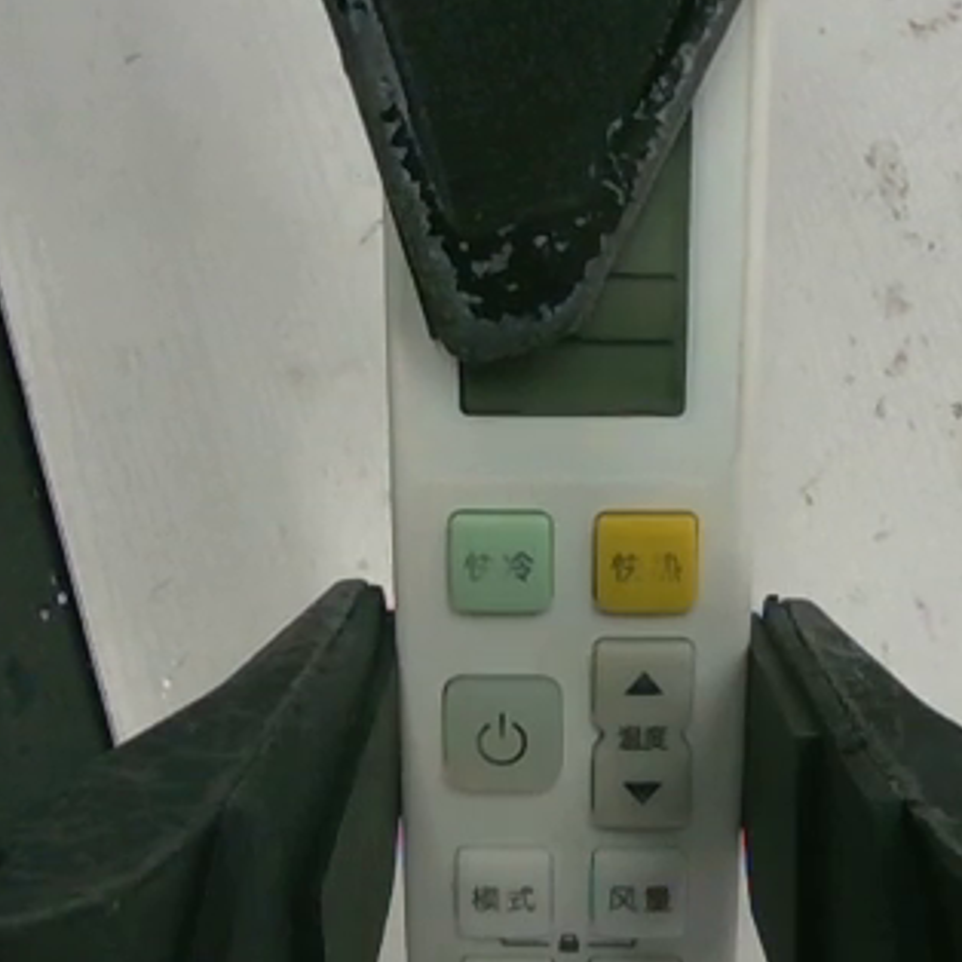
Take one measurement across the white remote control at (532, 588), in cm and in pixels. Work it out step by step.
Real span: about 3.4 cm
Edges: (396, 588), (749, 588)
Span in pixels = 749 - 396 = 353 px
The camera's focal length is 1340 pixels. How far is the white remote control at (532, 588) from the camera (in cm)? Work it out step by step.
Distance = focal length * real span / span in pixels = 1340 * 3.4 / 353 = 12.9 cm
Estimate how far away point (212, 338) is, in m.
0.310
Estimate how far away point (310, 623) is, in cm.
12.9
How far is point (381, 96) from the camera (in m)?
0.109
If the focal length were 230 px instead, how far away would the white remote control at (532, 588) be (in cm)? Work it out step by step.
Distance = focal length * real span / span in pixels = 230 * 3.4 / 353 = 2.2 cm
